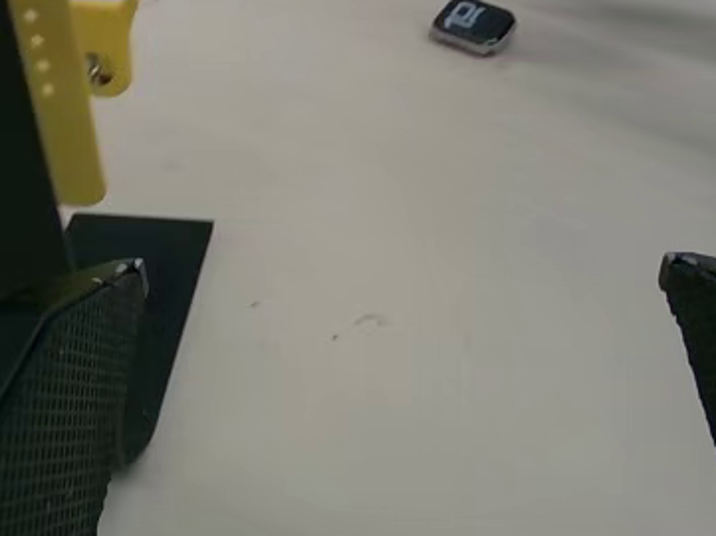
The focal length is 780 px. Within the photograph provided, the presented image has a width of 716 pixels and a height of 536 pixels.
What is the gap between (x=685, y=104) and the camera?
38.9 centimetres

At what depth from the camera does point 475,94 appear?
385 mm

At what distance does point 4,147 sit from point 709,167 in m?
0.310

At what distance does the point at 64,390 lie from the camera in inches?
2.96

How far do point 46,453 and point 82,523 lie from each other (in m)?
0.013

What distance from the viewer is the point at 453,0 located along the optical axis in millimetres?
422

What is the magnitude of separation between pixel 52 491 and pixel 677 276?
7.6cm

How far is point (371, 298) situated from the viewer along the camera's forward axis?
0.288m

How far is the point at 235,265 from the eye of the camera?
11.68 inches

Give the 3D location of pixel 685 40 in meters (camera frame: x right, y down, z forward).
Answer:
(0.185, -0.129, 0.435)

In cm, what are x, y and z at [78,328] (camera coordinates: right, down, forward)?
(-2.9, 0.6, 8.0)

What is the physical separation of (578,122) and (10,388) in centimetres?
34.4

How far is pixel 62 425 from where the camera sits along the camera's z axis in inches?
2.93

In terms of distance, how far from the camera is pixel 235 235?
30.8cm

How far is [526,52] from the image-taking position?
0.416 m

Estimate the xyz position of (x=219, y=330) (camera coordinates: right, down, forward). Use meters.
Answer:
(-0.048, 0.021, 0.274)
